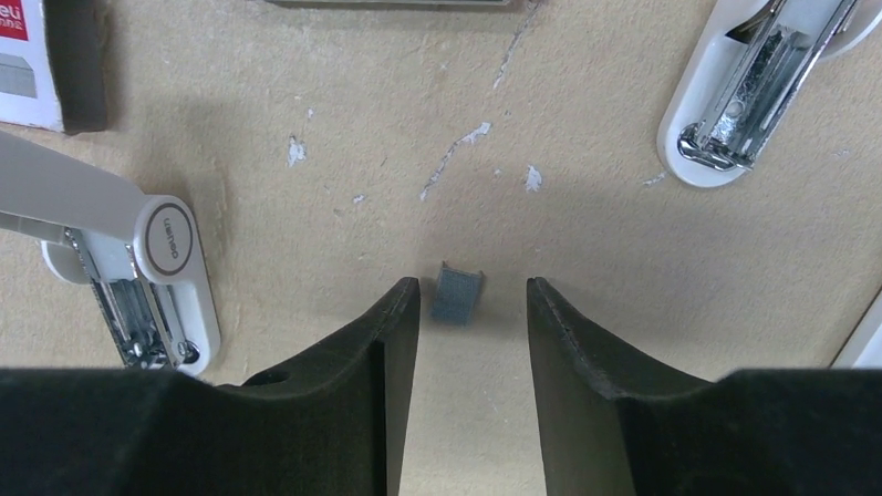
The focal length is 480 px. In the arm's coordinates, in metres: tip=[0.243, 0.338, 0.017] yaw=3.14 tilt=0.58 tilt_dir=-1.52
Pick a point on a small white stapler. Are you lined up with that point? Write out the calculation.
Small white stapler: pixel (115, 233)
Spot straight below the gripper: (474, 278)
Error right in the image ≈ -0.088 m
Error up in the image ≈ 0.025 m
Image right, in the arm's axes = (cos(yaw), sin(yaw)) = (cos(3.14), sin(3.14)) = (-1.000, 0.002)
Image up, in the arm's axes = (-sin(yaw), cos(yaw)) = (-0.002, -1.000)
Move = error right × image right + error up × image up = -0.088 × (-1.000, 0.002) + 0.025 × (-0.002, -1.000) = (0.088, -0.025) m
Goal = tip + move = (0.243, 0.338) + (0.088, -0.025) = (0.331, 0.313) m
Distance to move = √(0.088² + (-0.025)²) = 0.091 m
Lined up (within 0.02 m)? 0.091 ≥ 0.02, so no
